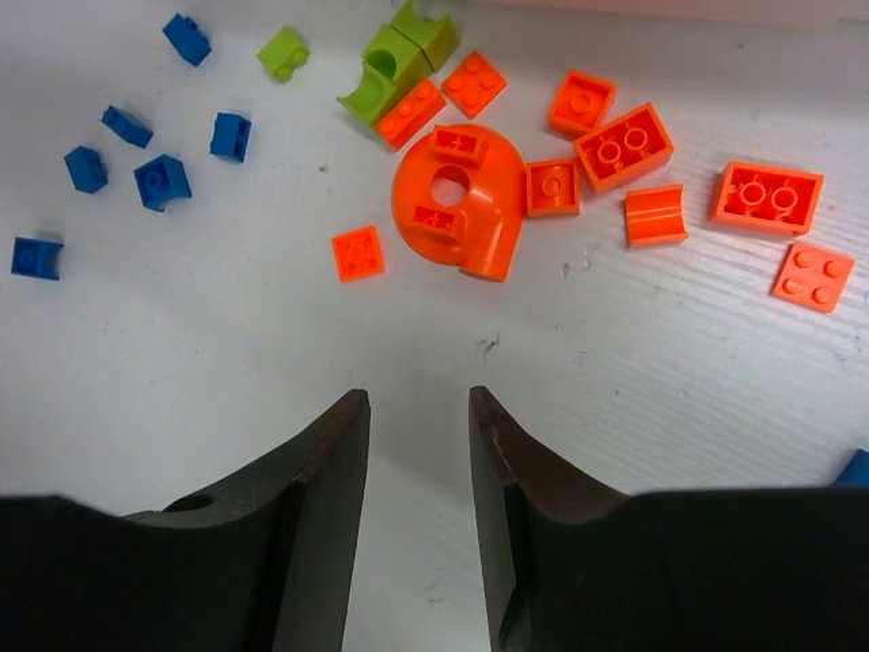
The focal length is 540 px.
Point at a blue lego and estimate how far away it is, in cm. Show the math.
Pixel: (83, 162)
Endpoints: (76, 147), (96, 190)
Apparent span = sqrt((96 - 76)^2 + (190 - 147)^2) = 47 px
Actual span ≈ 1.9 cm
Distance = focal length * actual span / apparent span = 540 * 1.9 / 47 = 21.8 cm
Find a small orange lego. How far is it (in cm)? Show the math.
Pixel: (475, 82)
Endpoints: (454, 103), (491, 66)
Apparent span = sqrt((491 - 454)^2 + (103 - 66)^2) = 52 px
Actual span ≈ 1.6 cm
Distance = focal length * actual span / apparent span = 540 * 1.6 / 52 = 16.6 cm
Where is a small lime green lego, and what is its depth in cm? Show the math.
Pixel: (285, 53)
Endpoints: (268, 71), (299, 39)
Apparent span = sqrt((299 - 268)^2 + (71 - 39)^2) = 45 px
Actual span ≈ 1.6 cm
Distance = focal length * actual span / apparent span = 540 * 1.6 / 45 = 19.2 cm
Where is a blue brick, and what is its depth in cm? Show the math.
Pixel: (231, 128)
Endpoints: (226, 156), (235, 114)
Apparent span = sqrt((235 - 226)^2 + (156 - 114)^2) = 43 px
Actual span ≈ 1.6 cm
Distance = focal length * actual span / apparent span = 540 * 1.6 / 43 = 20.1 cm
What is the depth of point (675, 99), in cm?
16.2
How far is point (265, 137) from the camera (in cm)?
20.0
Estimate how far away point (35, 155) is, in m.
0.230
